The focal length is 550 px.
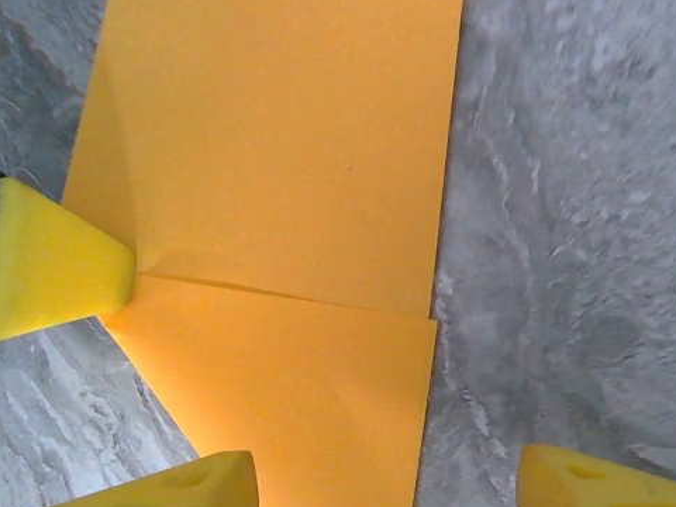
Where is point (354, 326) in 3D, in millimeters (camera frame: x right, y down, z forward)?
(4, 19, 141)

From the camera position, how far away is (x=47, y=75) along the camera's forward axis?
0.201 metres

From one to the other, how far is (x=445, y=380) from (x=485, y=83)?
0.075 metres

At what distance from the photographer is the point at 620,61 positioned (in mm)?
123

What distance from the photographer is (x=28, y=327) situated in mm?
122

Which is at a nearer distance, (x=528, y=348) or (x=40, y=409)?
(x=528, y=348)

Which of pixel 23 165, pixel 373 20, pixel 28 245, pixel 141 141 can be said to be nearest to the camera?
pixel 28 245

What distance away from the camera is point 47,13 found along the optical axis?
20.4 centimetres

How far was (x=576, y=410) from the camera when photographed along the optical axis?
120 millimetres

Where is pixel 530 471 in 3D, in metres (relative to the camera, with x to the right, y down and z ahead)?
(0.030, 0.034, 0.083)

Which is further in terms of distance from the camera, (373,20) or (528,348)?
(373,20)

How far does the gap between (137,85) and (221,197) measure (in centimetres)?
4.9

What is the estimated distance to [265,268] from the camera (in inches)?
5.91

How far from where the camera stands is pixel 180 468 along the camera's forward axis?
0.084 m

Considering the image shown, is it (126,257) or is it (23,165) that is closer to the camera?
(126,257)

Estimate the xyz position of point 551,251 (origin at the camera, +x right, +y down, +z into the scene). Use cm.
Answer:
(5.0, 0.0, 12.6)

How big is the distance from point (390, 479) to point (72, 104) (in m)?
0.160

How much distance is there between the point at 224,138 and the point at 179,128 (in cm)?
1.6

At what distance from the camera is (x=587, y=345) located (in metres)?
0.121

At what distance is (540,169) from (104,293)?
4.39 inches

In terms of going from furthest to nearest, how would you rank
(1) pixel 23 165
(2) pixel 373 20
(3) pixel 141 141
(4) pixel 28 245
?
(1) pixel 23 165, (3) pixel 141 141, (2) pixel 373 20, (4) pixel 28 245

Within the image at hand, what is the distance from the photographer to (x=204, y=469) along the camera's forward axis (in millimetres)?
83
